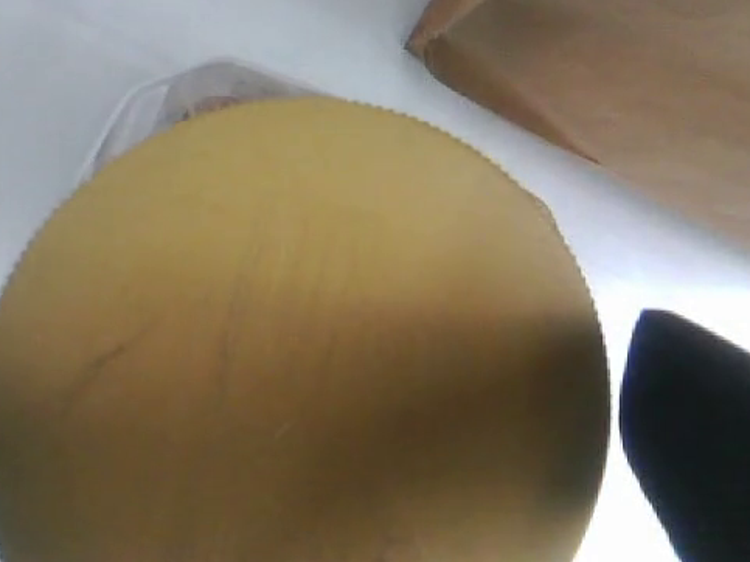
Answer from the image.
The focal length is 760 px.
Starting from the current fingertip position, how should the arm move in the gripper frame to reach the ribbed yellow lid at (292, 362)? left: 2mm, up: 11mm and back: 5mm
